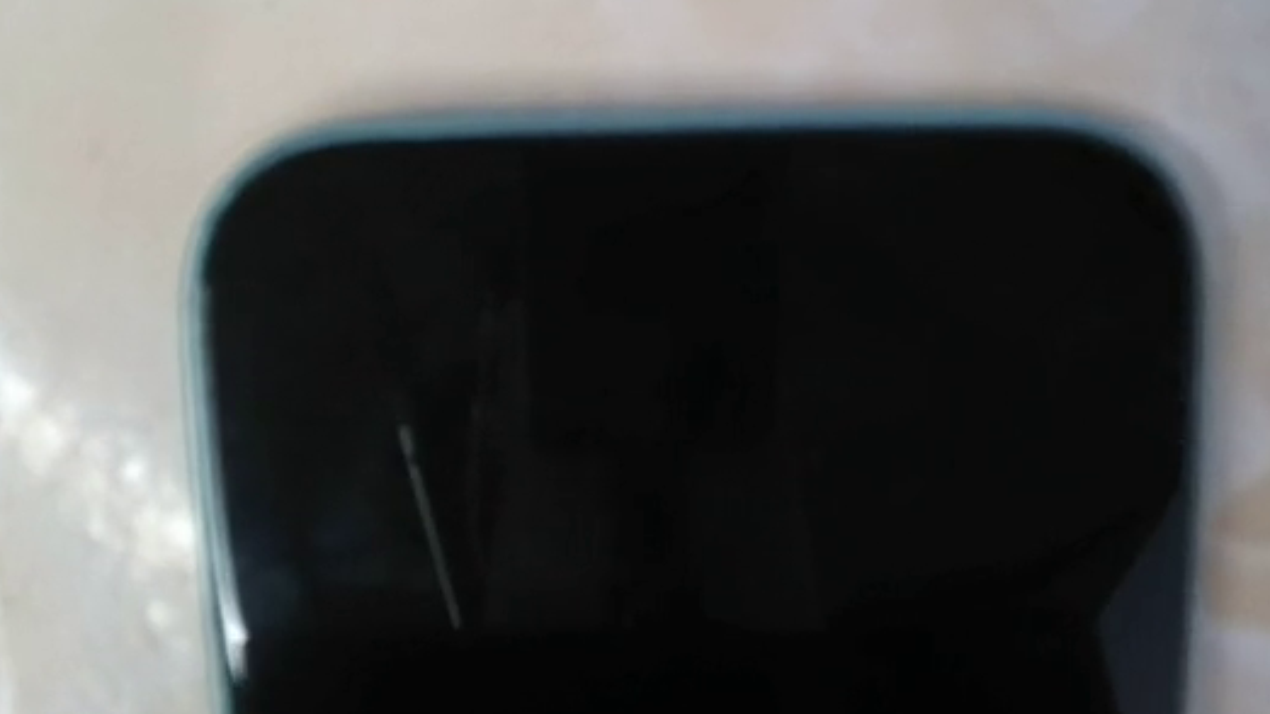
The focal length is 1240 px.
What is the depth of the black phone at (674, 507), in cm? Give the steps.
Real span ~ 7.2 cm
Opposite edges: (210, 507), (1193, 507)
Span in pixels = 1193 - 210 = 983 px
Distance from the camera = focal length * real span / span in pixels = 1240 * 7.2 / 983 = 9.1 cm
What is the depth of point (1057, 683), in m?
0.089
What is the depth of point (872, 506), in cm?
8.7
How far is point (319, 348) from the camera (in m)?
0.082
